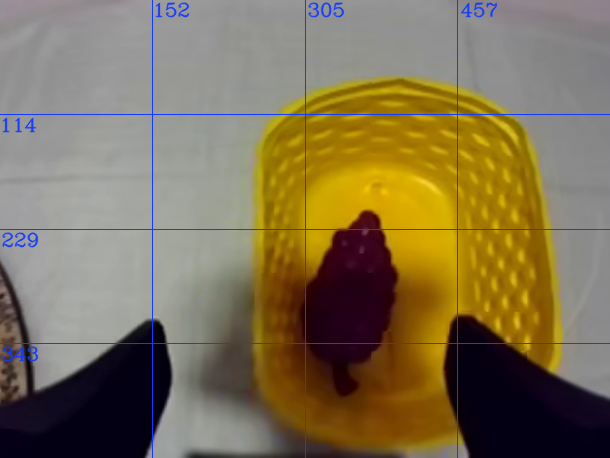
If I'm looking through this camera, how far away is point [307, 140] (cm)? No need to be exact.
31 centimetres.
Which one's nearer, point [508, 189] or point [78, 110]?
Point [508, 189].
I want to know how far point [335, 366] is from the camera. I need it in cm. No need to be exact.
32 centimetres.
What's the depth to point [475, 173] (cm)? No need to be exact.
33 centimetres.
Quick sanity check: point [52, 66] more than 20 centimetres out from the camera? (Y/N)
Y.
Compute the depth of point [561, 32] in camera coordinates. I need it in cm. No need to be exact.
42 centimetres.
